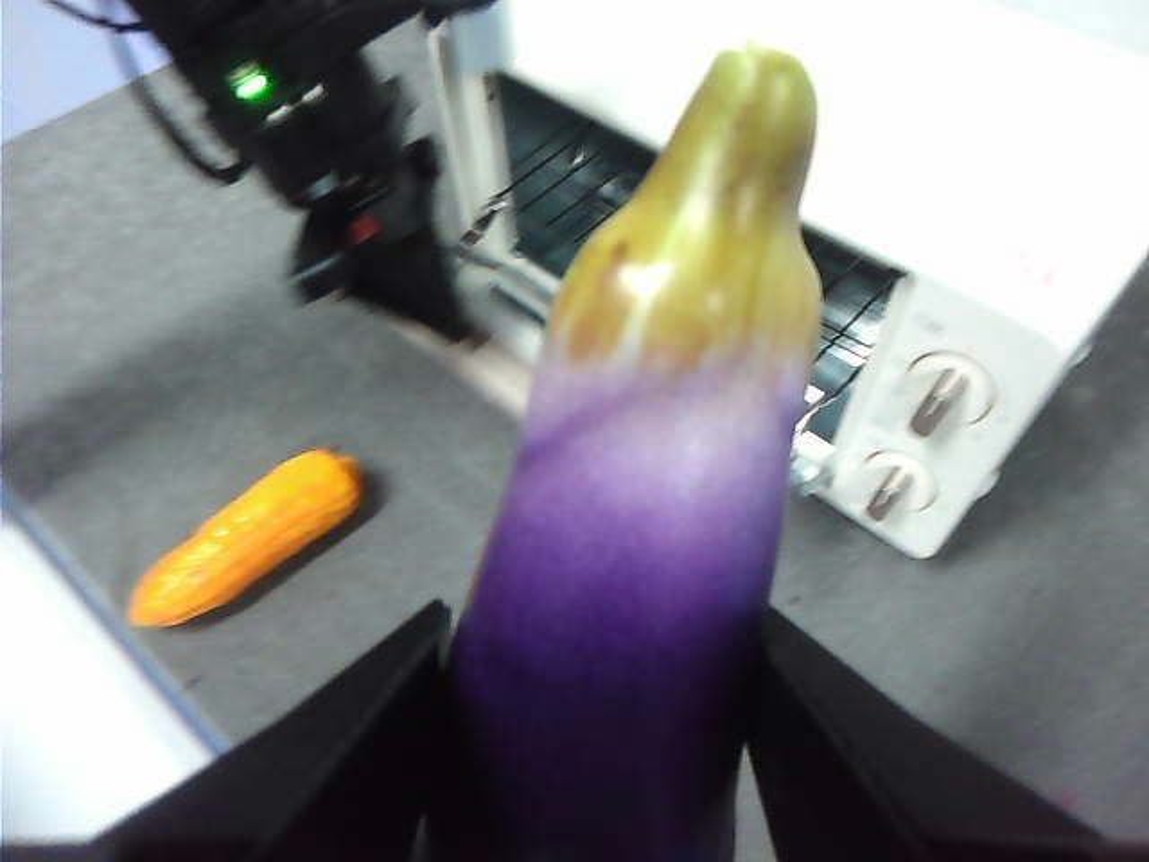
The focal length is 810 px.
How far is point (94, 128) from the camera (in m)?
0.728
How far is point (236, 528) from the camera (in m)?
0.448
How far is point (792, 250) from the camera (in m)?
0.099
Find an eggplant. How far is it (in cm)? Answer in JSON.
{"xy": [604, 645], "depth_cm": 8.9}
